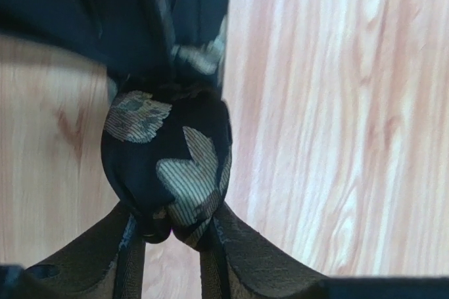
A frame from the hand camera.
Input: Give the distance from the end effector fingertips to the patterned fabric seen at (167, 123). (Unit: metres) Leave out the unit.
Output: 0.039
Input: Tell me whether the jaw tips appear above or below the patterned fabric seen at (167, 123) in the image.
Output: below
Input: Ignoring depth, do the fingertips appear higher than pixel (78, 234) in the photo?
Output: yes
